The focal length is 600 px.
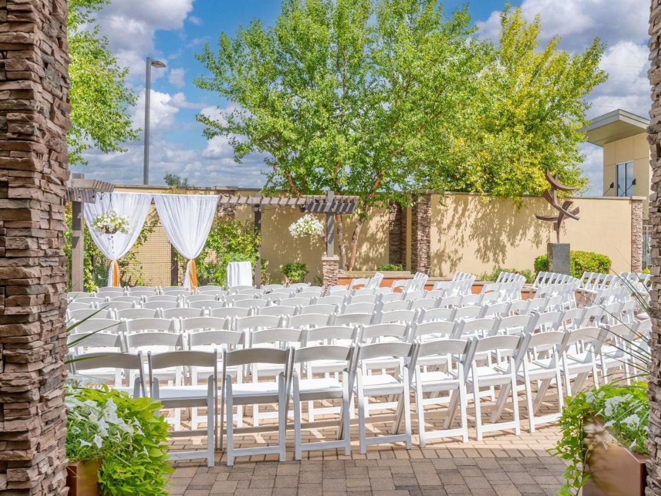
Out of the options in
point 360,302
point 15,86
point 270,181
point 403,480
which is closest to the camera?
point 15,86

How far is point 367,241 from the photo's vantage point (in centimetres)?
1987

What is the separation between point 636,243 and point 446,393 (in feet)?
56.2

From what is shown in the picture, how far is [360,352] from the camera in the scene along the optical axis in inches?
175

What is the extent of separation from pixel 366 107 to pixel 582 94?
9.33 m

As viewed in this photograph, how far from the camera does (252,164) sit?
59.9 ft

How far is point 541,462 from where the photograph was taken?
4298mm

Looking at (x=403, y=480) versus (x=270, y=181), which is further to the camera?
(x=270, y=181)

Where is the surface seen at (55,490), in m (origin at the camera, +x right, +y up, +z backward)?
(-1.07, -0.94, -2.36)

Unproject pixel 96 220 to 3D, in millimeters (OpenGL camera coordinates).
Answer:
(-4753, 555, -12307)

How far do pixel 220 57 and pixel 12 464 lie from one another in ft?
55.7

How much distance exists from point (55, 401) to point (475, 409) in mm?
3346

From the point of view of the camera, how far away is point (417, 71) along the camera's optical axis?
16.4 metres

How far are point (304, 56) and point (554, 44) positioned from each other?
33.2 feet

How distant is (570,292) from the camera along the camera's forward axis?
35.2 feet

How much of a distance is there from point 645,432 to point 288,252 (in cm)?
1633

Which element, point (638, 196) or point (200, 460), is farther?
point (638, 196)

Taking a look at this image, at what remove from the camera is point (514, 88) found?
2094 centimetres

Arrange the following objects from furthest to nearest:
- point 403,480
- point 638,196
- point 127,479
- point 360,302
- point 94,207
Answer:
1. point 638,196
2. point 94,207
3. point 360,302
4. point 403,480
5. point 127,479

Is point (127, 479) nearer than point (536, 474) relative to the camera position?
Yes

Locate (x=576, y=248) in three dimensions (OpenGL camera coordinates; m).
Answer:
(8.44, -0.02, -20.37)

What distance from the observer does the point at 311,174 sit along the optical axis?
17235 millimetres

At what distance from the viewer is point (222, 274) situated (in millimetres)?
15803
